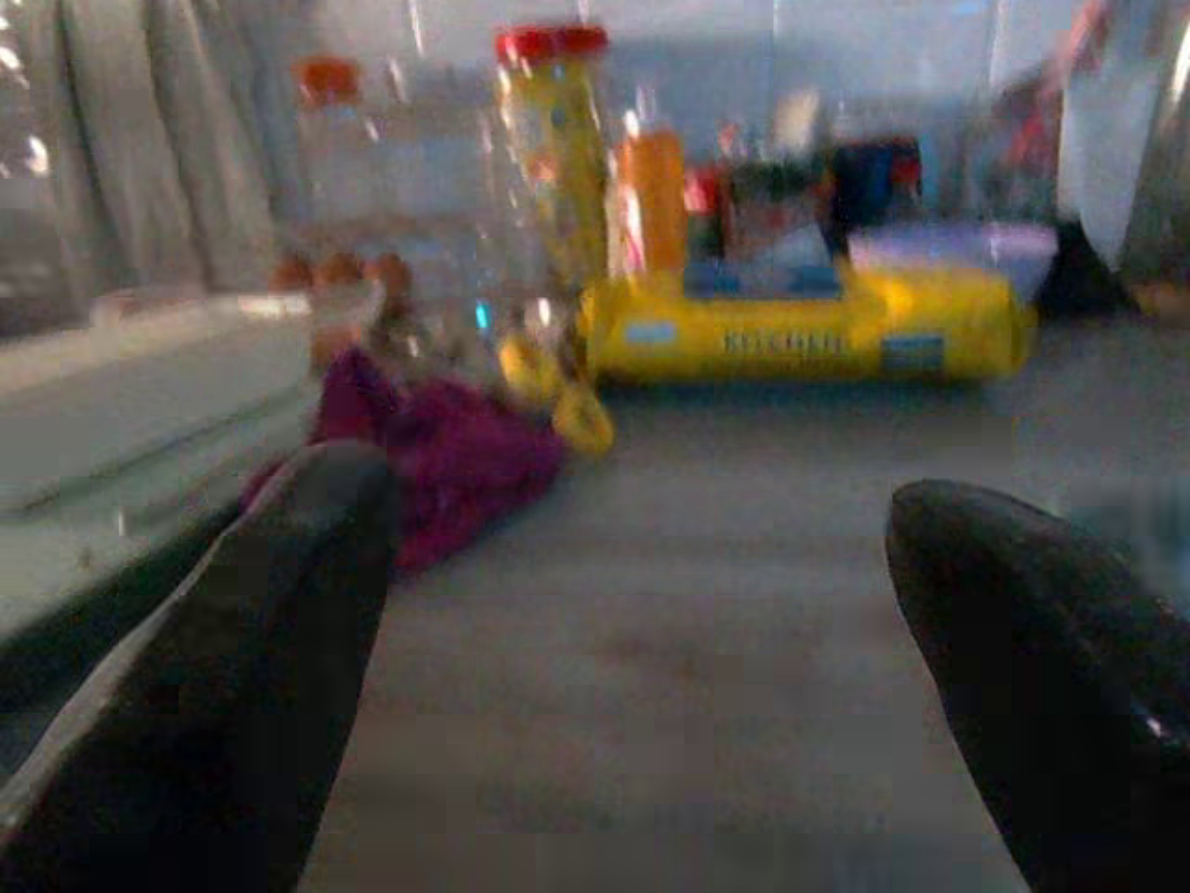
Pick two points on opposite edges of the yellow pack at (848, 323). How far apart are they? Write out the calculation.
True span ≈ 24.3 cm
Edges: (581, 325), (1034, 322)
Span in pixels = √((1034 - 581)² + (325 - 322)²) = 453 px
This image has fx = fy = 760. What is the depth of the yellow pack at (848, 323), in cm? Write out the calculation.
Distance from the camera = focal length × true span / span in pixels = 760 × 24.3 / 453 = 40.8 cm
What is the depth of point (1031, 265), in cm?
47.7
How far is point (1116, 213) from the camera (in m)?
0.554
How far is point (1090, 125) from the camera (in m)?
0.560
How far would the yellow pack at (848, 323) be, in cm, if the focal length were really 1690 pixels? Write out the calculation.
Distance from the camera = focal length × true span / span in pixels = 1690 × 24.3 / 453 = 90.7 cm
